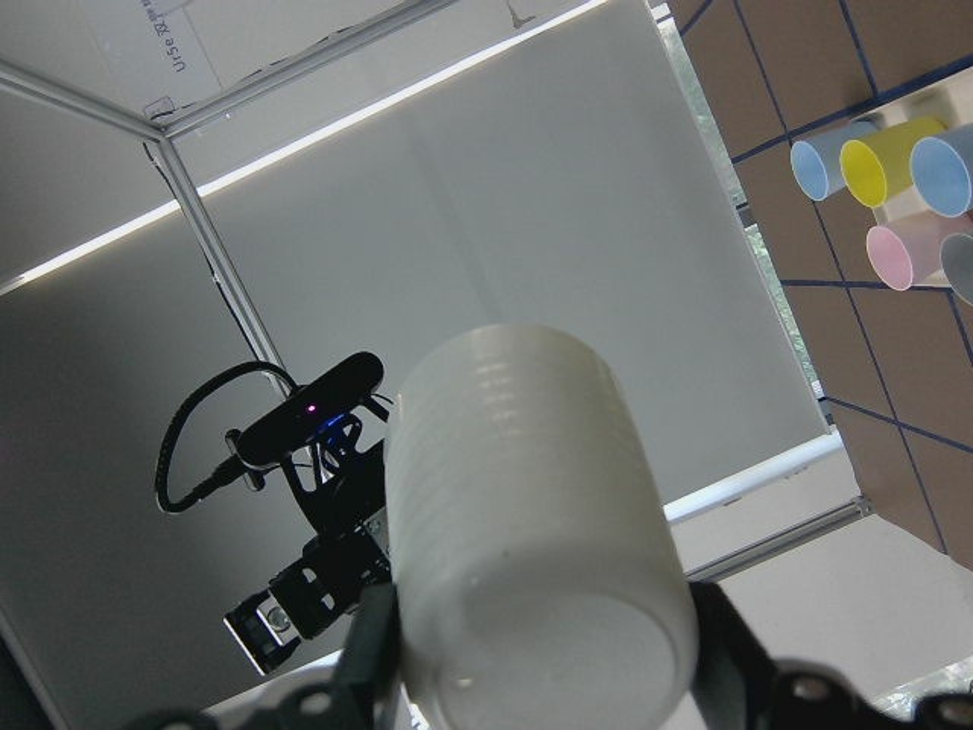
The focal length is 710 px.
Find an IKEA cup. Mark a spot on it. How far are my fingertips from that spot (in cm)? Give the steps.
Where the fingertips would meet: at (541, 619), depth ≈ 16.0 cm
IKEA cup: at (876, 174), depth ≈ 74.0 cm
Ahead = object depth - fingertip depth = 74.0 - 16.0 = 58.0 cm
Right of the fingertips ≈ 39.4 cm
Down from the fingertips ≈ -25.8 cm
Distance = √(ahead² + right² + down²) = √(58.0² + 39.4² + (-25.8)²) = 74.7 cm
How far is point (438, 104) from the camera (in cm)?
222.4
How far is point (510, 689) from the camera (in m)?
0.133
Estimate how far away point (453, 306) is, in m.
2.314
